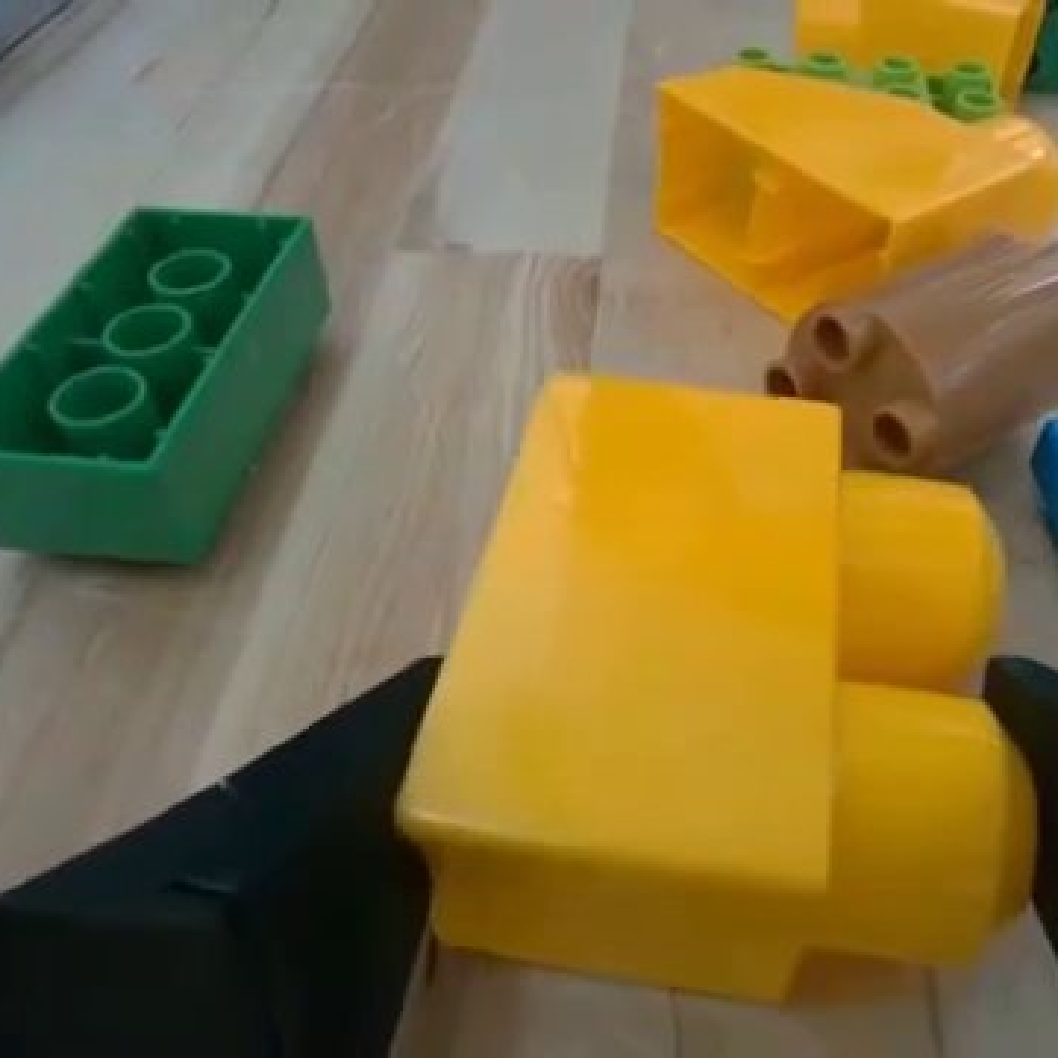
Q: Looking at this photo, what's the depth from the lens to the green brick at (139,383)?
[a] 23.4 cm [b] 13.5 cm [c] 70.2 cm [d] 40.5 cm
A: b
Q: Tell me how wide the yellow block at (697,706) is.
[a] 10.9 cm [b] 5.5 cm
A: b
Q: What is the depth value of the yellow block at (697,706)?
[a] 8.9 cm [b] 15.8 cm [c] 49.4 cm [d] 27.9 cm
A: a
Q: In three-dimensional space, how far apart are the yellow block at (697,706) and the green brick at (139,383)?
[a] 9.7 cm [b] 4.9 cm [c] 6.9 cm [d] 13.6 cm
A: a
